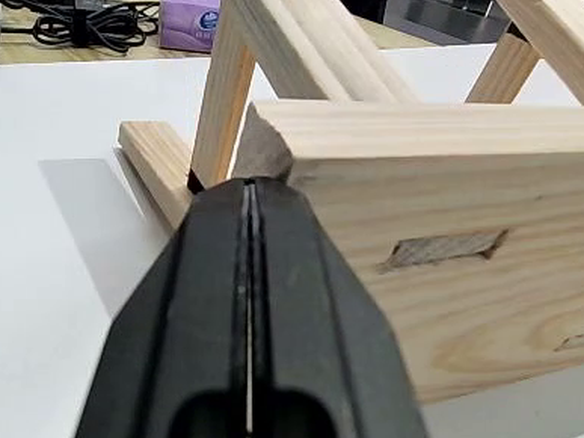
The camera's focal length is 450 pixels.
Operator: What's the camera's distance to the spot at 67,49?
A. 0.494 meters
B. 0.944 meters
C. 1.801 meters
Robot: A.
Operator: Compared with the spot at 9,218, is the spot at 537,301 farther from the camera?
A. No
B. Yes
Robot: A.
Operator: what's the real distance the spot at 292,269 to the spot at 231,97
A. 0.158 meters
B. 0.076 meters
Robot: A.
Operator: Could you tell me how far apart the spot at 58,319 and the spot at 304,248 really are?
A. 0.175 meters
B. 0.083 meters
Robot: A.
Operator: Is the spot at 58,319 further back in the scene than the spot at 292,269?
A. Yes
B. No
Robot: A.
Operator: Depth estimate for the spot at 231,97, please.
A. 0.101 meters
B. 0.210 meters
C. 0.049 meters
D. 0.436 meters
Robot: B.
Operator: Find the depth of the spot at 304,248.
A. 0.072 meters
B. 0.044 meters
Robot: A.
